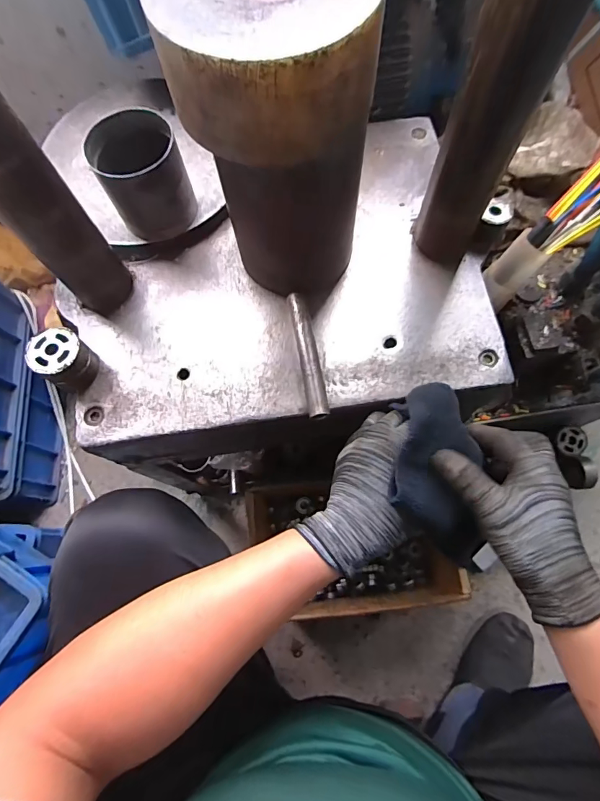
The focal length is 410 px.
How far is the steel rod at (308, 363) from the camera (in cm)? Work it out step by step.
Edge pixels: (297, 294), (320, 418)
Physical size ≈ 13.4 cm
Size in the image = sqrt((320 - 297)^2 + (418 - 294)^2) = 126 px
Distance from the camera = focal length * physical size / size in the image = 410 * 13.4 / 126 = 43.6 cm
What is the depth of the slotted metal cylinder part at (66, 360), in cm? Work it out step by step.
Edge pixels: (31, 338), (95, 379)
Physical size ≈ 7.9 cm
Size in the image = sqrt((95 - 31)^2 + (379 - 338)^2) = 76 px
Distance from the camera = focal length * physical size / size in the image = 410 * 7.9 / 76 = 42.6 cm
